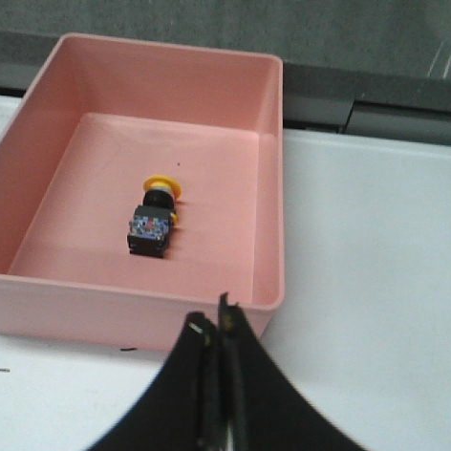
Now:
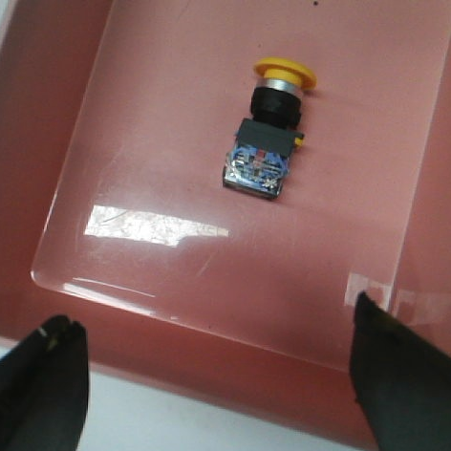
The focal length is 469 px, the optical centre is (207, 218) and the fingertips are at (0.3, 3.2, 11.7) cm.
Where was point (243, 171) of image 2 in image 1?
[139, 231]
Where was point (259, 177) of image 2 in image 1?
[150, 232]
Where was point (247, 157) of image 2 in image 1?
[142, 223]
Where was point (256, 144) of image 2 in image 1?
[147, 215]
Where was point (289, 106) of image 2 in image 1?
[165, 198]
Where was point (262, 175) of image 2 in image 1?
[152, 231]
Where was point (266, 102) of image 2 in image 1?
[151, 196]
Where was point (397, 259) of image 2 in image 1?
[251, 283]
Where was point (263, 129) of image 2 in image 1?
[150, 208]
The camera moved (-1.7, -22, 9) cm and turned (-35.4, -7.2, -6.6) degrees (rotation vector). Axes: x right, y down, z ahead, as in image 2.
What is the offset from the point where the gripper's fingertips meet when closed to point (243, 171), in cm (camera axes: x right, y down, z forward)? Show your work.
Same point in image 1: (139, 231)
Lens distortion: small
With the camera's turn undone = (139, 231) rotated by (35.4, 7.2, 6.6) degrees = (211, -101)
Shift in y = -101 − 171 = -272 px
Pixels from centre = -101 − 218 = -319 px
Depth = (focal length × move down − pixels from centre × move ahead) / shift = (469 × (-22) − (-319) × 9) / (-272) = (-10318 − (-2871)) / (-272) = -7447 / (-272) = 27.4 cm
Right of the camera = (x − centre x) × depth / focal length = (243 − 207) × 27.4 / 469 = 2.1 cm
Down from the camera = (y − centre y) × depth / focal length = (171 − 218) × 27.4 / 469 = -2.7 cm
Offset = (right, down, depth) − fingertips = (2.1, -2.7, 27.4) − (0.3, 3.2, 11.7) = (1.8, -5.9, 15.7) cm
Is that point where the fingertips would close? no
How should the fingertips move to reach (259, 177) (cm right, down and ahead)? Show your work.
Same point in image 1: (150, 232)
Lens distortion: small
With the camera's turn undone = (150, 232) rotated by (35.4, 7.2, 6.6) degrees = (224, -98)
Shift in y = -98 − 177 = -275 px
Pixels from centre = -98 − 218 = -316 px
Depth = (focal length × move down − pixels from centre × move ahead) / shift = (469 × (-22) − (-316) × 9) / (-275) = (-10318 − (-2844)) / (-275) = -7474 / (-275) = 27.2 cm
Right of the camera = (x − centre x) × depth / focal length = (259 − 207) × 27.2 / 469 = 3.0 cm
Down from the camera = (y − centre y) × depth / focal length = (177 − 218) × 27.2 / 469 = -2.4 cm
Offset = (right, down, depth) − fingertips = (3.0, -2.4, 27.2) − (0.3, 3.2, 11.7) = (2.7, -5.6, 15.5) cm
Is that point where the fingertips would close? no
